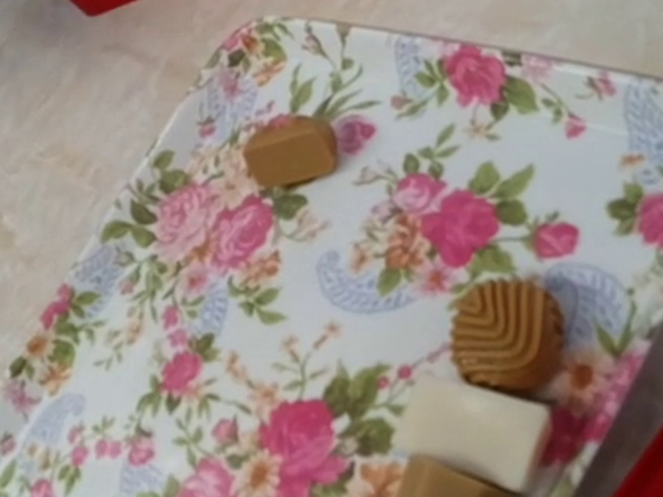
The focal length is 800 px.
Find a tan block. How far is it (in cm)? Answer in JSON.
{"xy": [291, 150], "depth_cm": 27.4}
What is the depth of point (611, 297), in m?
0.200
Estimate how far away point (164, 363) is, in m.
0.279
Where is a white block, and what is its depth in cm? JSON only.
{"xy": [474, 429], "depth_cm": 18.7}
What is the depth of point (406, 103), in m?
0.276
